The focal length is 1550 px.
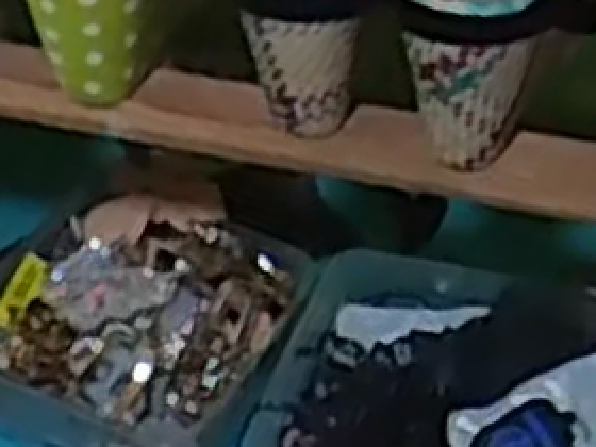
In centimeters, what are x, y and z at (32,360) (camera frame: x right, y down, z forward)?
(-14.1, 7.3, 83.5)

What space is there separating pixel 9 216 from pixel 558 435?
1.307 feet

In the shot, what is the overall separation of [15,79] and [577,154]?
10.32 inches

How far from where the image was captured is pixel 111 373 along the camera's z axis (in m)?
0.828

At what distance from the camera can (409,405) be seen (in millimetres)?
807

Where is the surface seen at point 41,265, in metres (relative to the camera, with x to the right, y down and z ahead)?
(-0.145, 0.023, 0.885)

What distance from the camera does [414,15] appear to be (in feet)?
2.023

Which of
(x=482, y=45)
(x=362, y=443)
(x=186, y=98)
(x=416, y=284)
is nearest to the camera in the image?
(x=482, y=45)

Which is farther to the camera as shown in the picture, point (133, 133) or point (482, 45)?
point (133, 133)

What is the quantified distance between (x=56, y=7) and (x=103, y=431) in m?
0.262

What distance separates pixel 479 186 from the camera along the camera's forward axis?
0.675 metres

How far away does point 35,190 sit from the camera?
974mm

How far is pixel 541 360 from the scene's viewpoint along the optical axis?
2.636 ft

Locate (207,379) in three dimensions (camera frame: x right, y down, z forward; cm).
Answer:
(-4.8, 8.4, 83.8)

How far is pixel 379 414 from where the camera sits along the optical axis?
80.4 centimetres

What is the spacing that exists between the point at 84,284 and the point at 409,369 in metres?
0.188

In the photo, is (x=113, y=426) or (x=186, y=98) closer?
(x=186, y=98)

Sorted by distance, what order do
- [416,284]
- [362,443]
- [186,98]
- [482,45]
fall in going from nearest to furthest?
[482,45], [186,98], [362,443], [416,284]

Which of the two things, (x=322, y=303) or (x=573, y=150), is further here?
(x=322, y=303)

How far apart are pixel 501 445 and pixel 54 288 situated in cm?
26.7

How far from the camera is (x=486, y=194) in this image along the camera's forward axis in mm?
679

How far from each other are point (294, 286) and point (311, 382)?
0.188 feet

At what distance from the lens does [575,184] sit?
66.7 centimetres
